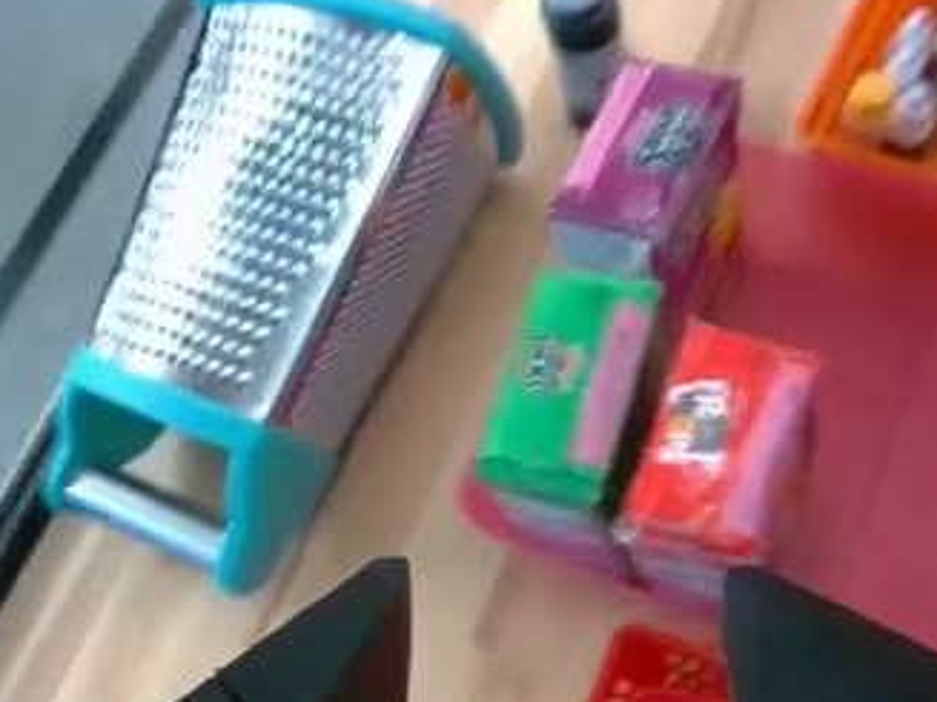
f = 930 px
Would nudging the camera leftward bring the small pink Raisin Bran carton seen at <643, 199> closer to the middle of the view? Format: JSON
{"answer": "no"}

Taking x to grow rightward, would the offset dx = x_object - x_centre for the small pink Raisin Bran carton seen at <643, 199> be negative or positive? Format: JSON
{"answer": "positive"}

